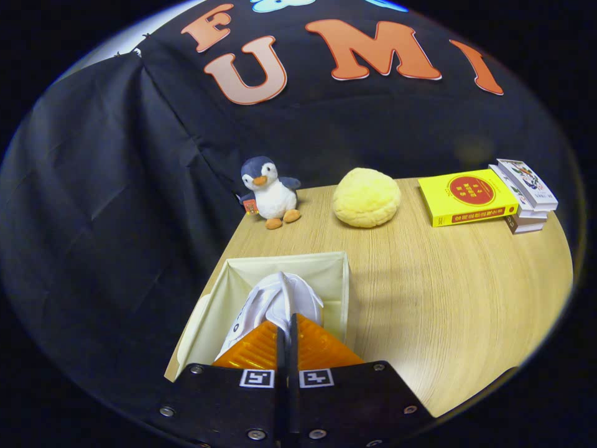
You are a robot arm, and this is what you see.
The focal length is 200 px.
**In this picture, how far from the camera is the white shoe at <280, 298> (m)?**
~0.151 meters

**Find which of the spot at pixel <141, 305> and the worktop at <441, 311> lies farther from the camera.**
The spot at pixel <141, 305>

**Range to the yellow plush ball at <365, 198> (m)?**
~0.420 meters

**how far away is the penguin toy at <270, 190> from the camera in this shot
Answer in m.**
~0.543 meters

